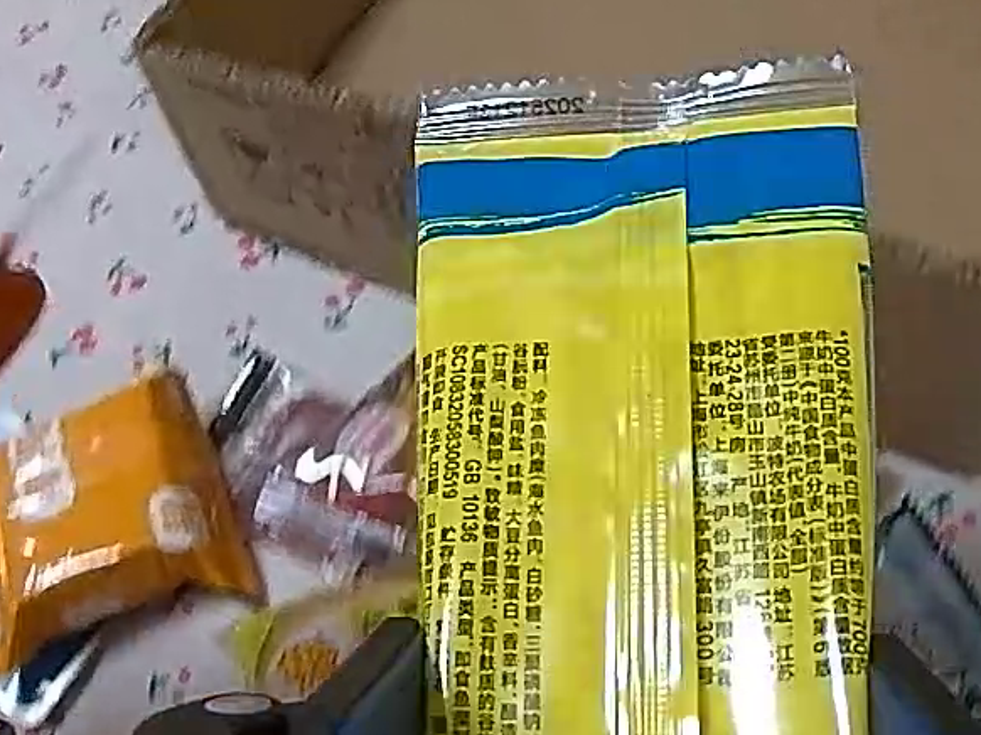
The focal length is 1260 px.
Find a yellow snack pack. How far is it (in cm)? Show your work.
Pixel: (644, 375)
Opposite edges: (420, 529), (870, 529)
Span in the image = 870 − 420 = 450 px
Actual span ≈ 5.2 cm
Depth = focal length × actual span / span in the image = 1260 × 5.2 / 450 = 14.6 cm
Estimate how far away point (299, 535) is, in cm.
32.7
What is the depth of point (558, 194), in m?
0.165
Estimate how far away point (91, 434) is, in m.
0.310
